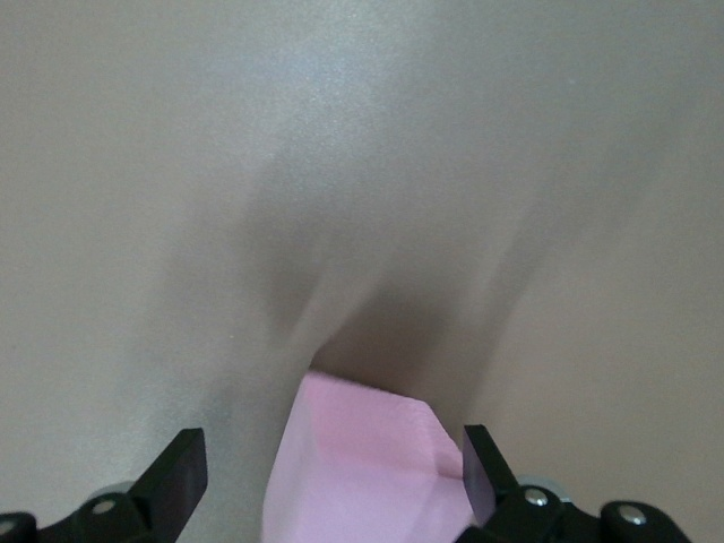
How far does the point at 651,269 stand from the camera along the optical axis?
195mm

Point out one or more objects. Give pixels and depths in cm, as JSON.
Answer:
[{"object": "pink foam cube", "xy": [362, 468], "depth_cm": 13.2}]

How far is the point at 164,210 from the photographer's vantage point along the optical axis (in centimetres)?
17.5

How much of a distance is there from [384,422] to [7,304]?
160mm

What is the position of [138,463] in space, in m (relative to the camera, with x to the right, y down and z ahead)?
(-0.102, 0.085, 0.195)

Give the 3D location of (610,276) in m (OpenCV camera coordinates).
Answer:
(0.110, 0.001, 0.194)

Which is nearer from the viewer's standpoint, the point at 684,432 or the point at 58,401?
the point at 58,401

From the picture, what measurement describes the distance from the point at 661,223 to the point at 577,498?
5.44 inches

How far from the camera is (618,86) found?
17.8 centimetres

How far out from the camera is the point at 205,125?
17.0cm

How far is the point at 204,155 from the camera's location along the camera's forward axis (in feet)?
0.565

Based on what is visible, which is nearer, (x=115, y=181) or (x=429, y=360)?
(x=115, y=181)

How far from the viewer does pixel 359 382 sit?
0.195 metres

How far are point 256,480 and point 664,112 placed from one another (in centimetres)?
24.0

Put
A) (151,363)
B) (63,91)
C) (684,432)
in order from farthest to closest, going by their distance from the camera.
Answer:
(684,432), (151,363), (63,91)

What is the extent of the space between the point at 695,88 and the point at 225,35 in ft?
0.629

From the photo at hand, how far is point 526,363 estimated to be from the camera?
199mm

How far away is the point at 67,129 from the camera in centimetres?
16.7
